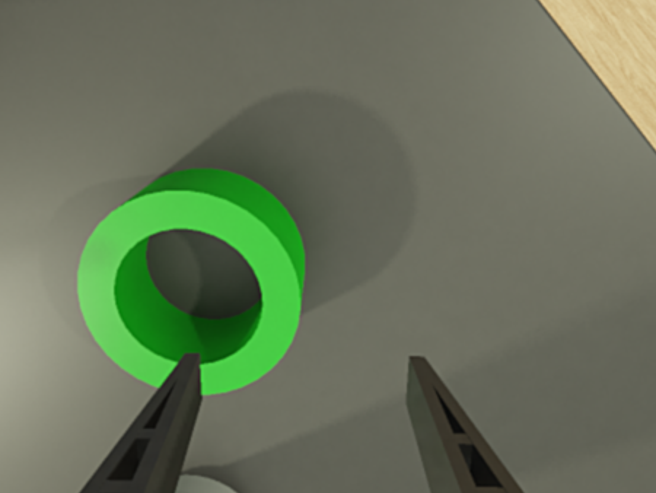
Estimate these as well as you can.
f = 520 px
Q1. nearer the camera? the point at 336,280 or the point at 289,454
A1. point at 336,280

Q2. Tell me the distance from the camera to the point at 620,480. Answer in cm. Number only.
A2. 35.8

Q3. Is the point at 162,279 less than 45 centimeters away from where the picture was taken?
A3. Yes

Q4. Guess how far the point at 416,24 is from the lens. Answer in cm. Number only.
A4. 25.7

